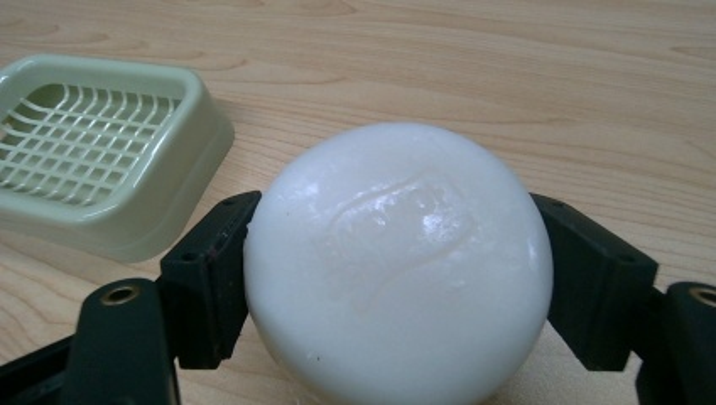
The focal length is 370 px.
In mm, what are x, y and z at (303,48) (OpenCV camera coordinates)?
(-33, -92, 220)

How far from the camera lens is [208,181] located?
17.2cm

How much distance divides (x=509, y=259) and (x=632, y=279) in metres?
0.021

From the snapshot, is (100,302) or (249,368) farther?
(249,368)

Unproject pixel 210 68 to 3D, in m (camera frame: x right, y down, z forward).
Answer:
(-0.088, -0.081, 0.220)

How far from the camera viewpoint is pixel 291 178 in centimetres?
8.0

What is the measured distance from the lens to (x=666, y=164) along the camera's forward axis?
151mm

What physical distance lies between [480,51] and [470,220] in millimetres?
160

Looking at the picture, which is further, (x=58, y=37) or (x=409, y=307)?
(x=58, y=37)

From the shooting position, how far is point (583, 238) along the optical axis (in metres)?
0.072

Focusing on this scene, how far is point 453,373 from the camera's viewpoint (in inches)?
2.48

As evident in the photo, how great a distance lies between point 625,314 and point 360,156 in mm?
59

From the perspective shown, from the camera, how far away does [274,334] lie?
0.070m

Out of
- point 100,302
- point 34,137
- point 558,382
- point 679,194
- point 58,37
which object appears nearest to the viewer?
point 100,302

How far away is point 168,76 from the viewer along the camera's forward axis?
0.552 feet

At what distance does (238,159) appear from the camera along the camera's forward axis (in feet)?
0.589

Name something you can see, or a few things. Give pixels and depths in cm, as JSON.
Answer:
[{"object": "dish", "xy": [102, 159], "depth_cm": 16.9}]

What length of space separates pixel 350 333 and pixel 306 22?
219mm
